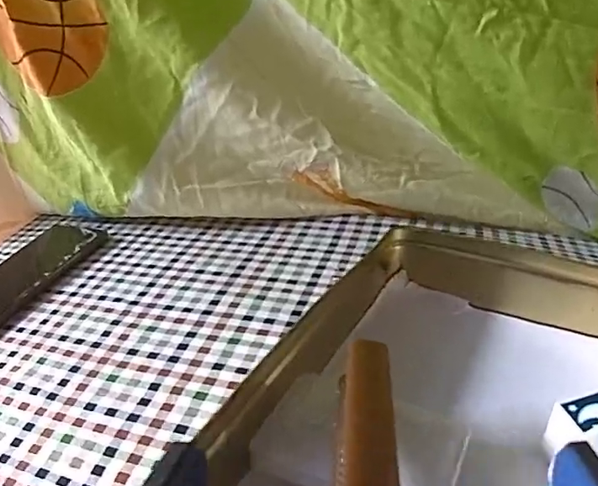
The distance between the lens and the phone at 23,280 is 0.359 meters.
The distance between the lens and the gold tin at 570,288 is 0.269 meters.
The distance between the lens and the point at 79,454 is 0.218 meters.
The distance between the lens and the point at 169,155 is 0.413 meters.
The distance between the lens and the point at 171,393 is 0.257 meters.
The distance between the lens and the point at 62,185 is 0.438 meters.
